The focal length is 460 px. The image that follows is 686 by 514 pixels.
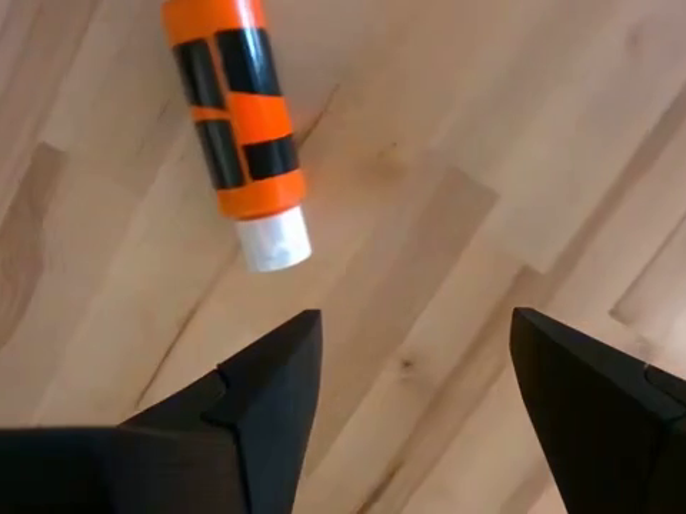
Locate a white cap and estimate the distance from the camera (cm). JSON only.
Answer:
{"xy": [275, 239], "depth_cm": 18.2}

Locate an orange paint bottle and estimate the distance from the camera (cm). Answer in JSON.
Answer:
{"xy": [237, 116], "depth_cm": 16.4}

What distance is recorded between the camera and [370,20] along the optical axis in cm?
18.4

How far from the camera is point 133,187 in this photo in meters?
0.20

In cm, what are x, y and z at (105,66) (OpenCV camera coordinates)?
(-9.1, -7.3, 18.5)

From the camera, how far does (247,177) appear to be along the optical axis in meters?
0.17

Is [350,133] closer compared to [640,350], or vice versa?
[350,133]

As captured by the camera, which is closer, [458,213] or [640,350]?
[458,213]

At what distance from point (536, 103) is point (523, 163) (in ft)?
0.09

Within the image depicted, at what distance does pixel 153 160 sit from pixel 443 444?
0.656 ft

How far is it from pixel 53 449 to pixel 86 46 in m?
0.19

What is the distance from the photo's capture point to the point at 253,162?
16.9cm

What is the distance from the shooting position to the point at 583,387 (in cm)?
7.2

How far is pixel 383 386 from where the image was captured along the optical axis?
235 millimetres

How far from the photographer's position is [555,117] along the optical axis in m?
0.20

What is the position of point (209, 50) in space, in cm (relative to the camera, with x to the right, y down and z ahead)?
(-4.4, -6.9, 15.8)

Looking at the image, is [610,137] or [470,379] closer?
[610,137]

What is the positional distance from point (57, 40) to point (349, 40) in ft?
0.36

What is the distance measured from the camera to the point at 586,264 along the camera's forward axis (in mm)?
220
